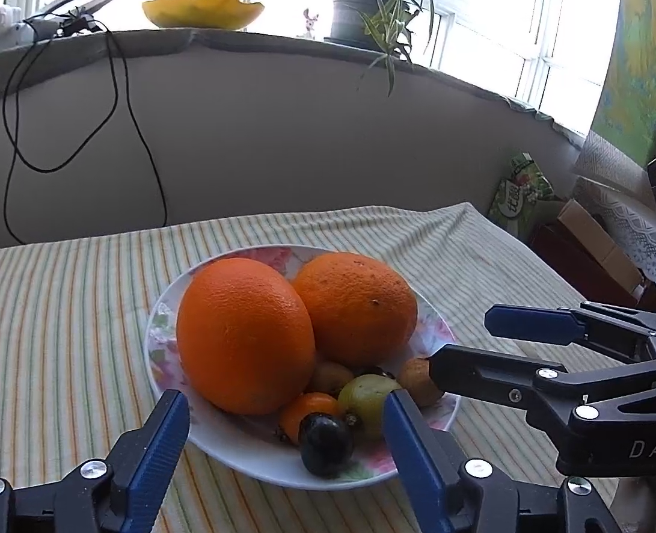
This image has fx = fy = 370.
Is the dark plum seen at (325,445) nearer to the point the photo was taken from than the striped tablecloth seen at (53,334)? Reply YES or NO.
YES
Is the flowered plate seen at (234,439) nearer to the point the photo was taken from than the spot at (211,14)? Reply YES or NO.
YES
Is the potted plant seen at (366,15) nearer to the point the photo was taken from than the spot at (531,291)? Reply YES or NO.
NO
Is the yellow bowl seen at (204,12) nearer to the point the photo was taken from than the spot at (471,505)? Reply YES or NO.
NO
Is the spot at (550,92) nearer to the point the photo was taken from than the spot at (187,380)? Reply YES or NO.
NO
Is the spot at (464,162) nearer to the point the photo was taken from than the spot at (263,51)? Reply YES or NO.
NO
